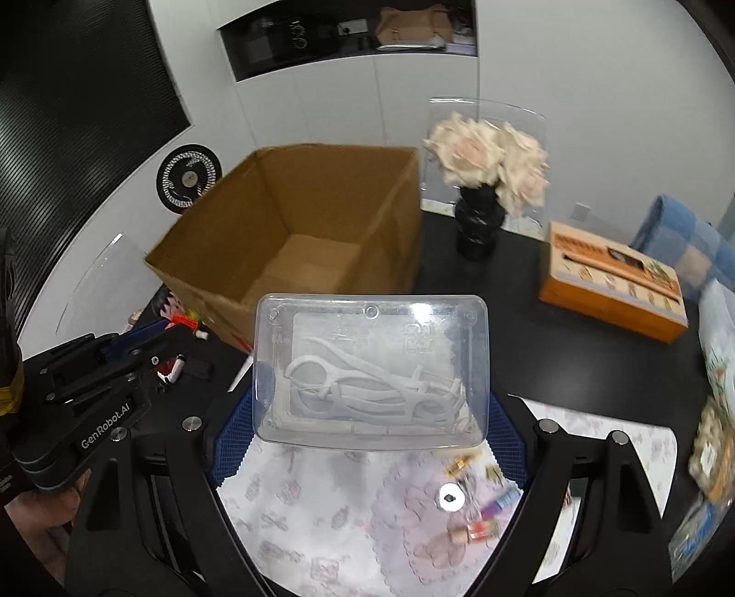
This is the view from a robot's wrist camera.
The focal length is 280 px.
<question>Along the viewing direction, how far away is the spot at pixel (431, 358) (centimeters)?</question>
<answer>Around 9.9 cm.</answer>
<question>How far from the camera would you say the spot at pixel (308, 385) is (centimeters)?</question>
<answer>About 9.9 cm from the camera.</answer>
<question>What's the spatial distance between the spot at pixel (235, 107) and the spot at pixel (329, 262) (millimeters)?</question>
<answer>My estimate is 1406 mm.</answer>
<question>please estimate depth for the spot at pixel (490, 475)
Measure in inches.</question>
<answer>About 11.0 in from the camera.</answer>
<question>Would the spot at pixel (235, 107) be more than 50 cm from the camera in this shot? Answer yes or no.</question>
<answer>Yes</answer>
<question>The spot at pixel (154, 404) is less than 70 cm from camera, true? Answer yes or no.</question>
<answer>Yes</answer>
